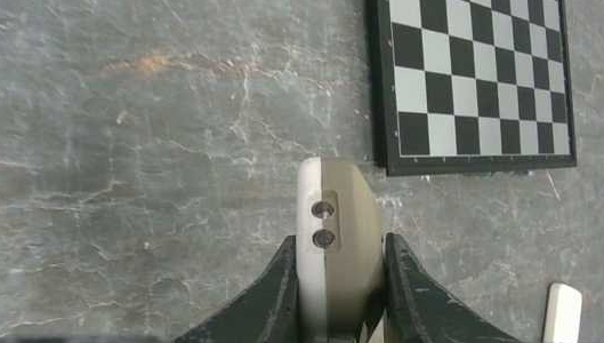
(1) Give the range difference of pixel (x=478, y=250) relative to pixel (x=176, y=142). I need it in inches.
Solution: The depth gap between pixel (x=176, y=142) and the farther pixel (x=478, y=250) is 6.4 inches.
(2) How far away from the viewer does pixel (x=278, y=126) sit? I need it in inches.
Solution: The image puts pixel (x=278, y=126) at a depth of 13.4 inches.
(3) What's the distance to pixel (x=238, y=190) from the camera position? I need it in inches.
Solution: The distance from the camera to pixel (x=238, y=190) is 12.6 inches.
(4) Can you see whether pixel (x=353, y=142) or pixel (x=239, y=183) is farther from the camera?
Solution: Between pixel (x=239, y=183) and pixel (x=353, y=142), the one that lies farther from the camera is pixel (x=353, y=142).
